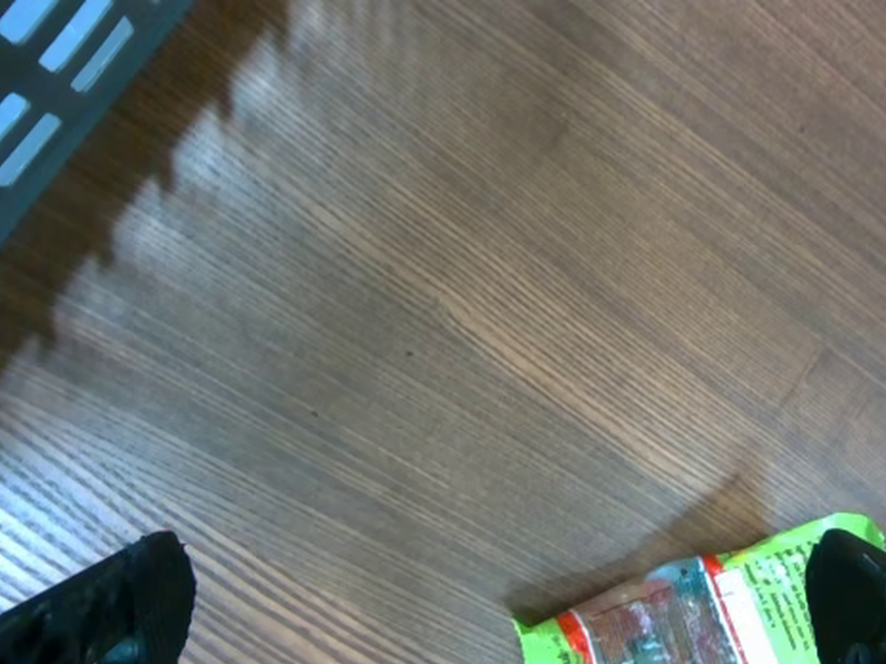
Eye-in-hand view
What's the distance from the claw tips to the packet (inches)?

About 8.4 inches

